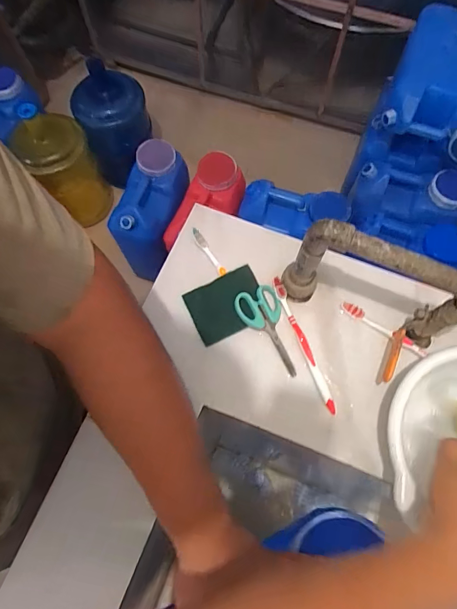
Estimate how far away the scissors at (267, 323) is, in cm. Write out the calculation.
Edge pixels: (258, 285), (293, 377)
Real span across the line of sight ≈ 12.7 cm
Span in the image = √((293 − 258)² + (377 − 285)²) = 98 px
Focal length ≈ 390 px
Depth = focal length × real span ÷ span in the image = 390 × 12.7 ÷ 98 = 50.5 cm
